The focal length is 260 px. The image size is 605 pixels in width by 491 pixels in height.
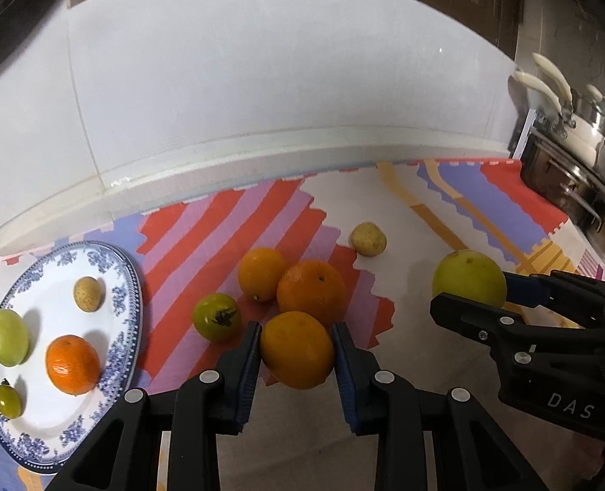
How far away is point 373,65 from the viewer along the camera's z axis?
23.2cm

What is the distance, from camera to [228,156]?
9.64 inches

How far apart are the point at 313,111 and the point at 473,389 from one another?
0.291 meters

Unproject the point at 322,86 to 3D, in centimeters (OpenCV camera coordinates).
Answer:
(2.2, -16.8, 23.5)

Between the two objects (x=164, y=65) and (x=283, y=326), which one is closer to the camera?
(x=283, y=326)

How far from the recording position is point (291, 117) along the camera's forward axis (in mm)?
248

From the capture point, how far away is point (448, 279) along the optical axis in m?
0.124

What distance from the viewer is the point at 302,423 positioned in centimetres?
11.6

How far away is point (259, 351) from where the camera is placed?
10.6 centimetres

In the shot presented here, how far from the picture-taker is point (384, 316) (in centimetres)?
17.0

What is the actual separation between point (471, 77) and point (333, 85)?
9.87 inches

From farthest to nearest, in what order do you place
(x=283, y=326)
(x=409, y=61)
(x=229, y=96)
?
(x=409, y=61)
(x=229, y=96)
(x=283, y=326)

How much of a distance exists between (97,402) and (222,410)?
4.51 inches

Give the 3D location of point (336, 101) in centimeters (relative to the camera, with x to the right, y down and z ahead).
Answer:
(3.9, -16.0, 25.3)

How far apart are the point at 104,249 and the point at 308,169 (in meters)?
0.228

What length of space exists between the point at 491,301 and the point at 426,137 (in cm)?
29.9

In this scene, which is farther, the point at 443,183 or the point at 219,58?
the point at 443,183

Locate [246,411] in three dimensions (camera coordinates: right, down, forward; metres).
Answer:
(-0.019, 0.056, 0.073)

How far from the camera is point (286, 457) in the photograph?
10.1cm

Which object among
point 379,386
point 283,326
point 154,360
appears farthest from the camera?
point 154,360

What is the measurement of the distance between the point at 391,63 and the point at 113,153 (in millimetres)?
316

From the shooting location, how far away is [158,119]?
0.193 meters

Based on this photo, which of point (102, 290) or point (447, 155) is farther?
point (447, 155)
